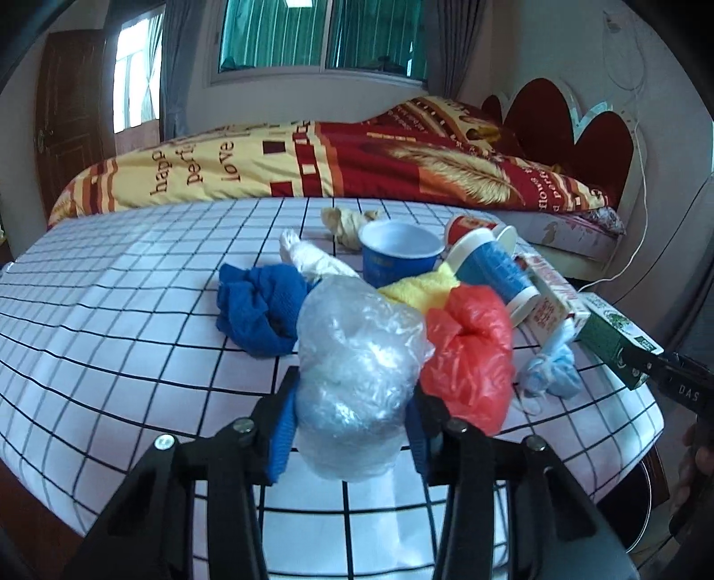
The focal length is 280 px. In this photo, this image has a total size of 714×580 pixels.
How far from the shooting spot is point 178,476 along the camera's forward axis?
5.3 cm

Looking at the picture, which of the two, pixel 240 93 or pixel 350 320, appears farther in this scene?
pixel 240 93

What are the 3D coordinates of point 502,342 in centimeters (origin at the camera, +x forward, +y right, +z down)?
(14.8, 9.4, 2.3)

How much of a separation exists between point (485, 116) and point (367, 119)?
816 mm

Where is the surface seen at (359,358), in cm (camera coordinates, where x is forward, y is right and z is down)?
(9.2, 0.4, 1.8)

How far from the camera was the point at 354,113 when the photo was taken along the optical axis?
1553 mm

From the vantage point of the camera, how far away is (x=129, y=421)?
0.131 m

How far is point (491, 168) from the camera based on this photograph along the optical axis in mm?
532

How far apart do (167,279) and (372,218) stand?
0.822ft

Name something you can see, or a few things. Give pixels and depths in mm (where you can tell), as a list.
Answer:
- checked table [134,312]: 211 mm
- dark round bin [634,513]
- yellow cloth [424,288]: 192 mm
- blue cloth [255,308]: 188 mm
- red plastic bag [469,353]: 138 mm
- white bag [313,259]: 233 mm

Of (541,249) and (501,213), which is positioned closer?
(501,213)

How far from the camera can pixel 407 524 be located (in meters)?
0.107

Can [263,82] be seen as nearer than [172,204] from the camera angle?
No

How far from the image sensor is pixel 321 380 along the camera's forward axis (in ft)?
0.295

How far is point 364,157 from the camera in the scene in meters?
0.488

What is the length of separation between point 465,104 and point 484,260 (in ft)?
5.319

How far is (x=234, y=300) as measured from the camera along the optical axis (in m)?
0.190

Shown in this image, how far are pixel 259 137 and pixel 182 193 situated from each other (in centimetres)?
19.9
